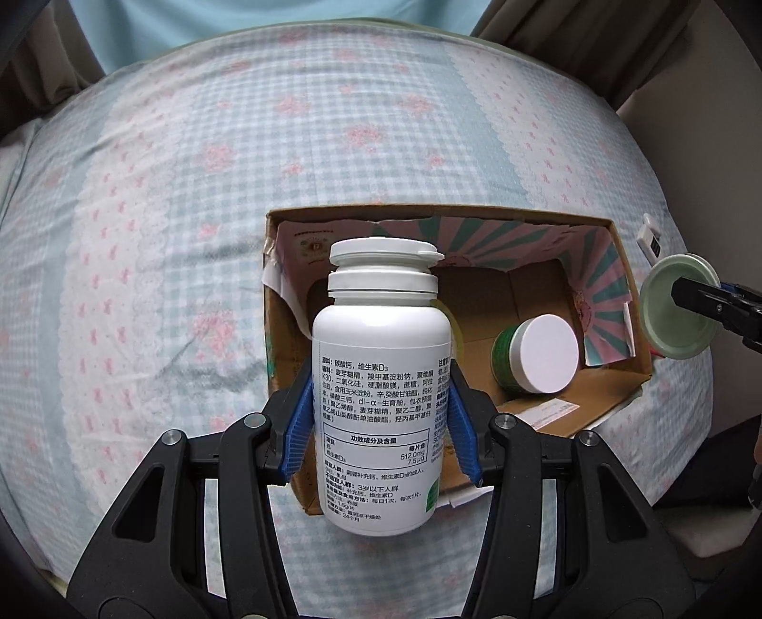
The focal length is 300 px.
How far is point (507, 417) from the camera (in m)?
0.077
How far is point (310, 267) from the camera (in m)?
0.192
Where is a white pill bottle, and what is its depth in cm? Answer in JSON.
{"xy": [382, 342], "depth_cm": 8.5}
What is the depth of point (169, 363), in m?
0.195
